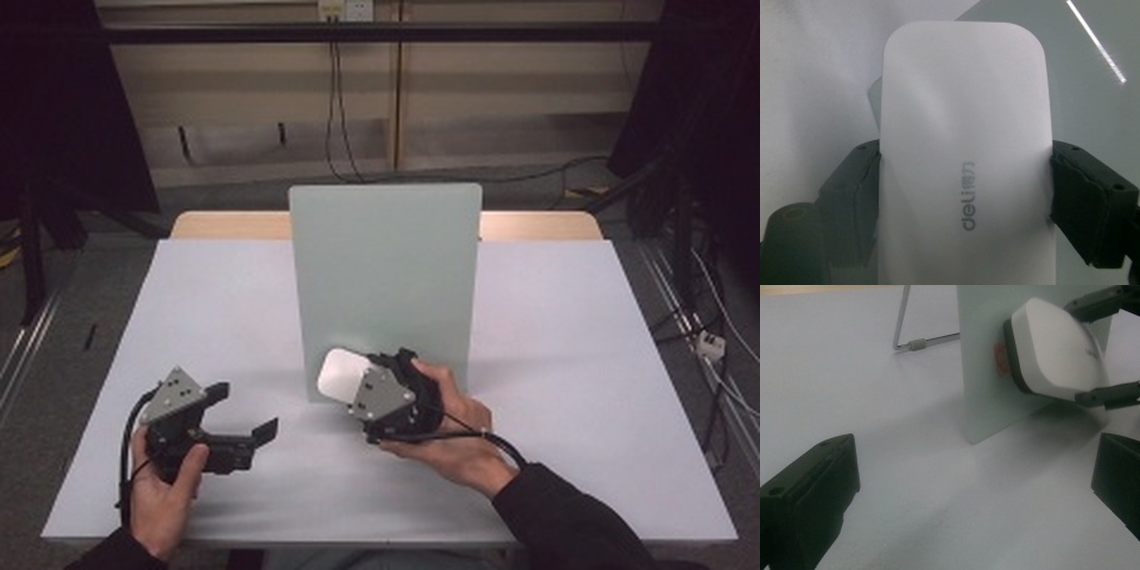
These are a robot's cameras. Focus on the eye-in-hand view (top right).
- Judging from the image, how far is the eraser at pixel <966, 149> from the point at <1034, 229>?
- About 30 mm
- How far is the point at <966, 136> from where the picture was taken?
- About 80 mm
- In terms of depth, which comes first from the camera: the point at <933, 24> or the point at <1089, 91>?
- The point at <933, 24>
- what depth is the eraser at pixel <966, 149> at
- About 79 mm
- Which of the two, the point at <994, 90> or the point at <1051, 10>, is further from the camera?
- The point at <1051, 10>
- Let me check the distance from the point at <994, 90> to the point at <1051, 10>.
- About 62 mm
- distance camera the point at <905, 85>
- About 83 mm
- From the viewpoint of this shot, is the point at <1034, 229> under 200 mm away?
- Yes
